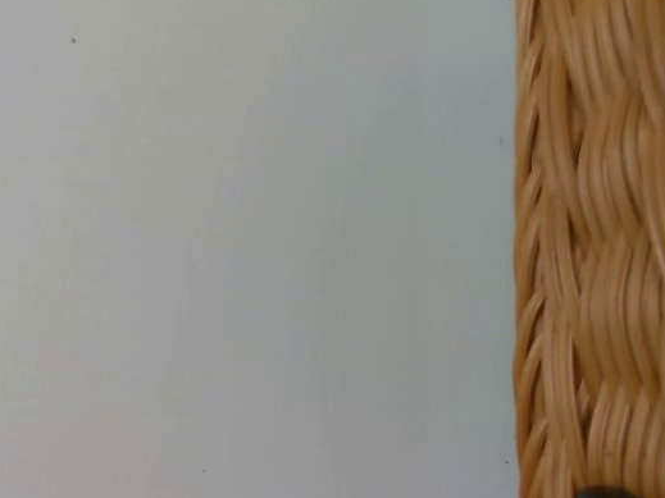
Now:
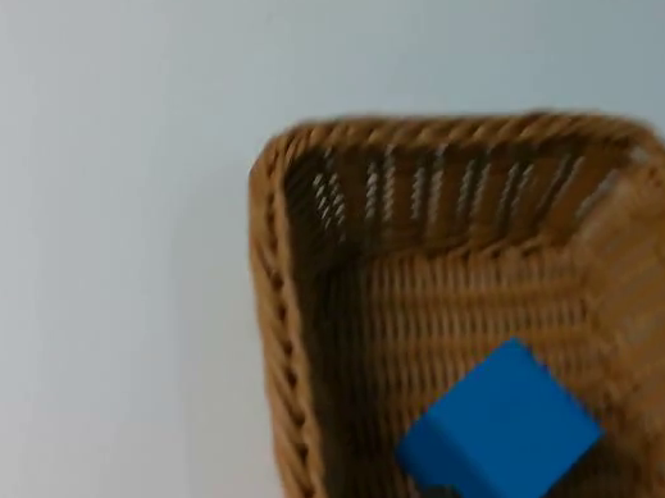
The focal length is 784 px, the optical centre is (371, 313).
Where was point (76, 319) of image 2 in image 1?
out of view
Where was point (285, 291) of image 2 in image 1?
out of view
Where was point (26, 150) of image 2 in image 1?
out of view
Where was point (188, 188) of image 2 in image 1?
out of view
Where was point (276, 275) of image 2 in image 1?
out of view
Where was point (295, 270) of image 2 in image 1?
out of view
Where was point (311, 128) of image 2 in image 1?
out of view
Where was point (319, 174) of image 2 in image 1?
out of view
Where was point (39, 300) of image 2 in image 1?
out of view
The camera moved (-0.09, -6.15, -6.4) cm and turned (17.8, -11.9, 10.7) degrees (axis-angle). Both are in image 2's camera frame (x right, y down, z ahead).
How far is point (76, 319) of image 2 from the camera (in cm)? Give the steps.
Same point in image 1: out of view, so can't triangulate
Depth ≈ 34.3 cm
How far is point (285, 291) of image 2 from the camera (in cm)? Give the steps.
Same point in image 1: out of view, so can't triangulate
Depth ≈ 29.4 cm
